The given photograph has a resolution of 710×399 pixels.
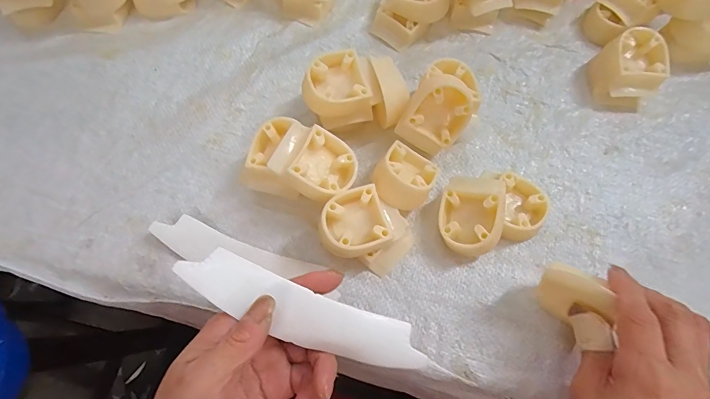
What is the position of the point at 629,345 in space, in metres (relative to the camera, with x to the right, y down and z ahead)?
(0.156, 0.083, 0.216)

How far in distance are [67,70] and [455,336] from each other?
1.402ft

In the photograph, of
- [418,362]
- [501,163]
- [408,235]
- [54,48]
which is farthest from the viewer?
[54,48]

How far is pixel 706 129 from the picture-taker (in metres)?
0.355

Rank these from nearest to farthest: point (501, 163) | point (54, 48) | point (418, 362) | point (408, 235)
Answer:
point (418, 362) < point (408, 235) < point (501, 163) < point (54, 48)

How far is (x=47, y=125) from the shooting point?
35.0 centimetres

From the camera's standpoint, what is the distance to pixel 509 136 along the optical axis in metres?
0.355

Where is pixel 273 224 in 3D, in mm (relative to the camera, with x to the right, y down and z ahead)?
(-68, 21, 320)

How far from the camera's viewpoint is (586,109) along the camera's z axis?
1.197 ft

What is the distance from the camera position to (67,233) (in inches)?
12.21

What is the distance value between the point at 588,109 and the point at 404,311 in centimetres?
26.3

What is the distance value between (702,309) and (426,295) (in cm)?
21.2

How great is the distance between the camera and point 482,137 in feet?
1.163

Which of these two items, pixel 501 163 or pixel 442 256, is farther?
pixel 501 163

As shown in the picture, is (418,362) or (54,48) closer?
(418,362)

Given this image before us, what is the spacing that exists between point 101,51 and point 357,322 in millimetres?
362

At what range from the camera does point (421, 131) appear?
31.3cm

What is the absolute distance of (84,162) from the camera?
33.6 cm

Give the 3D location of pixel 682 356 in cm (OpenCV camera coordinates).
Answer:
(18.3, 8.8, 21.3)

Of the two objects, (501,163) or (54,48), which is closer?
(501,163)

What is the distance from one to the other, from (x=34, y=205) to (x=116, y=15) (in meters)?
0.208

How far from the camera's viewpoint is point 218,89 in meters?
0.364

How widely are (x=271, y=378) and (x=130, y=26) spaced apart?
1.240ft
